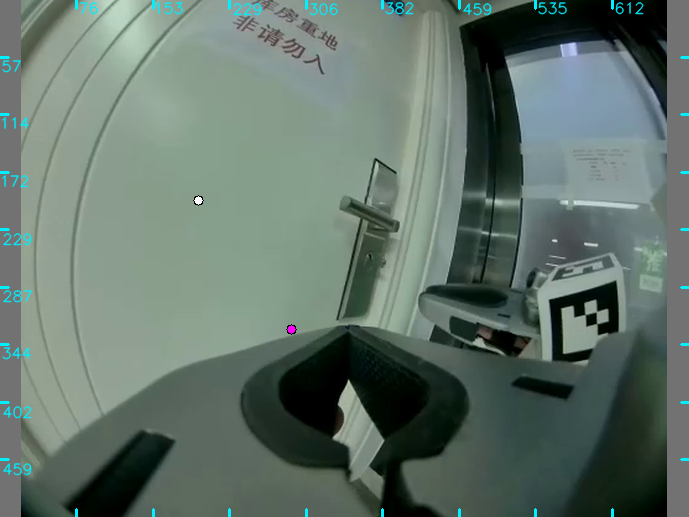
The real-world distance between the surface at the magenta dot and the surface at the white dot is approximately 24.6 cm.
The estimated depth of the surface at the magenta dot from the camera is 31.0 cm.
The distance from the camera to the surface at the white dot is 19.6 cm.
